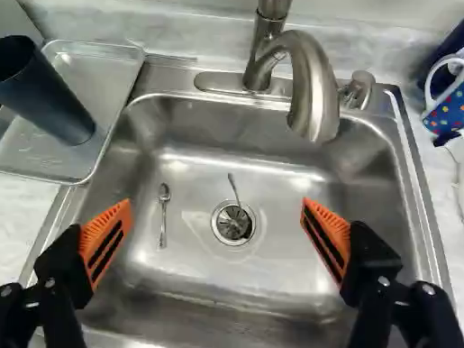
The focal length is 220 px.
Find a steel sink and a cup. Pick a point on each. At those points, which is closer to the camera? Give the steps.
Steel sink: pixel (278, 282), depth ≈ 49.0 cm
Cup: pixel (40, 96), depth ≈ 28.8 cm
Compare the depths: 28.8 < 49.0
Closer to the camera: cup
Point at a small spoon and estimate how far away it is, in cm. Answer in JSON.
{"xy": [163, 214], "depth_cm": 55.4}
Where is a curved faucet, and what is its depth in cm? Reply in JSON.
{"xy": [314, 87], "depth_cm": 20.6}
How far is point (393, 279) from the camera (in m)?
0.11
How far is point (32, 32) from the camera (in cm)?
44.5
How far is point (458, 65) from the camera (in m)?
0.35
